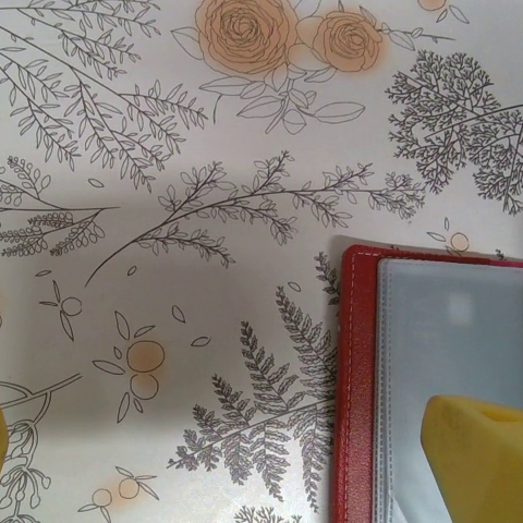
remaining end effector advance to the red card holder located at [352, 479]: 27mm
the red card holder located at [352, 479] left/right of gripper: Right
Cam-frame fingertip up/down to face the red card holder located at [352, 479]: Down
